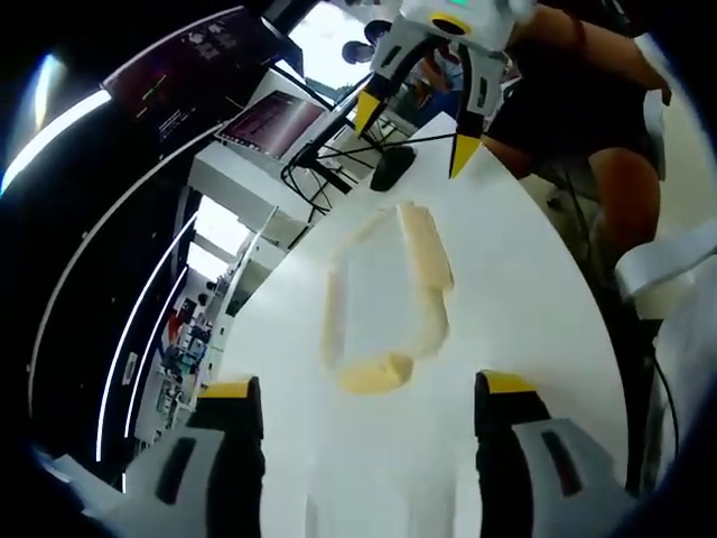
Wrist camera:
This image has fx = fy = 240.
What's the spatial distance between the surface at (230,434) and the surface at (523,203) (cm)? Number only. 22.4
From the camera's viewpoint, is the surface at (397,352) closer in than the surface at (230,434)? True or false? false
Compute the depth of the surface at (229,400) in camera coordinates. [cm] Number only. 7.7
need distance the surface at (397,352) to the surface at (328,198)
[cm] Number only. 399.9
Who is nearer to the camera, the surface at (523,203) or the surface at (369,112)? surface at (523,203)
